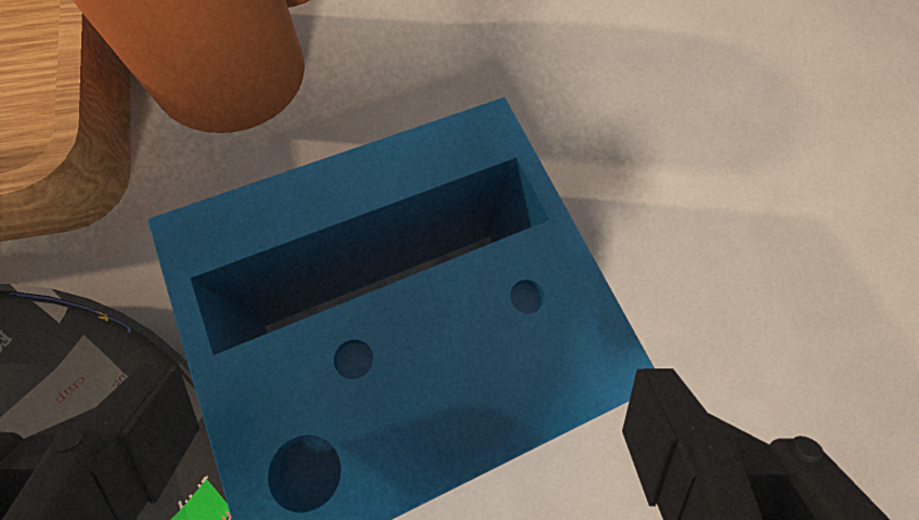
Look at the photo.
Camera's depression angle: 71 deg
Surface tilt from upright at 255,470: 90 deg
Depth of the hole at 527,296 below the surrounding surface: 0.4 cm
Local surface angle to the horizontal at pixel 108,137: 90 deg
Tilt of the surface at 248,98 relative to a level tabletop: 90 deg
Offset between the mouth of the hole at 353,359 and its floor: 0.5 cm
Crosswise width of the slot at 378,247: 2.4 cm
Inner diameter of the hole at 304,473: 1.9 cm
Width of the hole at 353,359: 1.1 cm
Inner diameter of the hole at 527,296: 1.0 cm
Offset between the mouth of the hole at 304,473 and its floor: 1.2 cm
